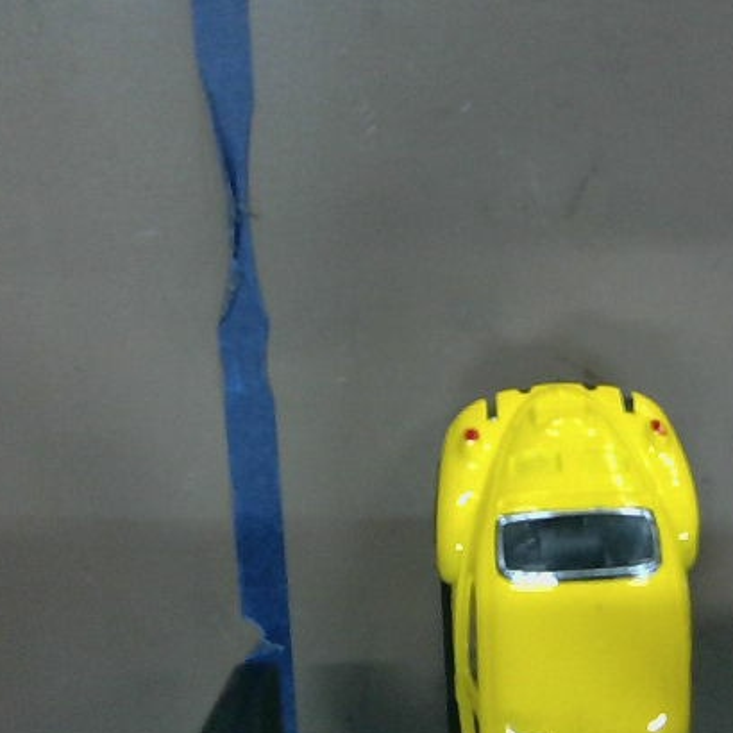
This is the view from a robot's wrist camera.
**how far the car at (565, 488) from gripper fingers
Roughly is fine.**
5 centimetres

